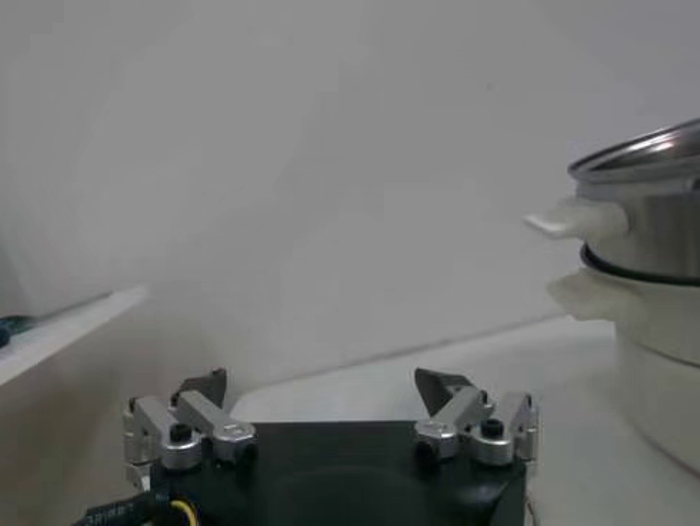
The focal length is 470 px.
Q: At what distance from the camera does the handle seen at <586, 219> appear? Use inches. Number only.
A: 12
